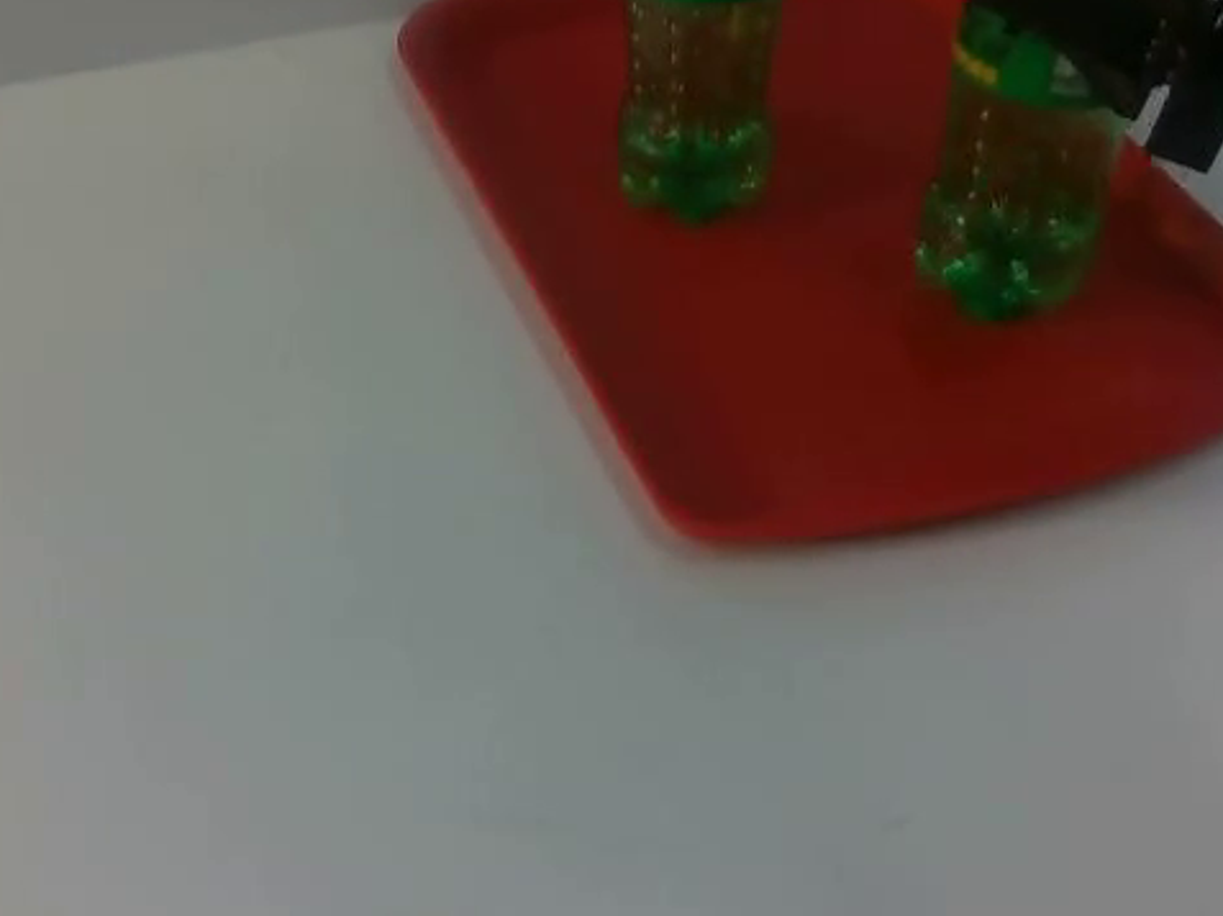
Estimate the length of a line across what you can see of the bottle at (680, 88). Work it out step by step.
True size ≈ 5.1 cm
Edge pixels: (630, 87), (766, 92)
Size in the image = √((766 − 630)² + (92 − 87)²) = 136 px
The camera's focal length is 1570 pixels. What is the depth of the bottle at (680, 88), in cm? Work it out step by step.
Distance = focal length × true size ÷ size in the image = 1570 × 5.1 ÷ 136 = 58.9 cm
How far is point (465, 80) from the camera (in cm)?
69.0
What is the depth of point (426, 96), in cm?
66.5
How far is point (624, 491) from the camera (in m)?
0.540
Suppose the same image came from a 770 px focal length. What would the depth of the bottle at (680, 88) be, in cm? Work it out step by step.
Distance = focal length × true size ÷ size in the image = 770 × 5.1 ÷ 136 = 28.9 cm
